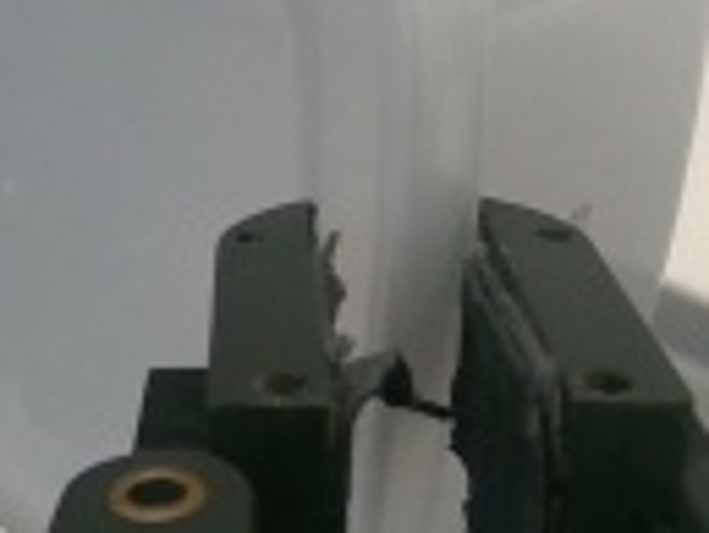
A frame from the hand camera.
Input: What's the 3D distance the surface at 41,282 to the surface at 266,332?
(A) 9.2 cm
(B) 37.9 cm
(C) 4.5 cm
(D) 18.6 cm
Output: (A) 9.2 cm
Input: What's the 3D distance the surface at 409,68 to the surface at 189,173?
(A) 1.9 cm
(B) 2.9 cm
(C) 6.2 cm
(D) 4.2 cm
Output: (D) 4.2 cm
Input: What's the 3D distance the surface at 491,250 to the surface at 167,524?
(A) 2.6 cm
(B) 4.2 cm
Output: (B) 4.2 cm
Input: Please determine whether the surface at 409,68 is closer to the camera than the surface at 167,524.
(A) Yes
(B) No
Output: (B) No
